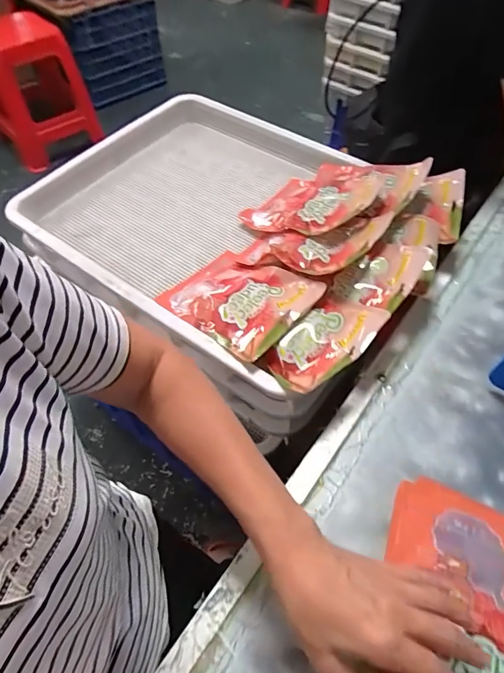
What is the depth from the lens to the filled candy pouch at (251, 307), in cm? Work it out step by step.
Edges: (156, 301), (326, 285)
Physical size across the line of sight ≈ 24.5 cm
Apparent size = sqrt((326 - 156)^2 + (301 - 285)^2) = 171 px
Focal length ≈ 420 px
Depth = focal length * physical size / apparent size = 420 * 24.5 / 171 = 60.2 cm
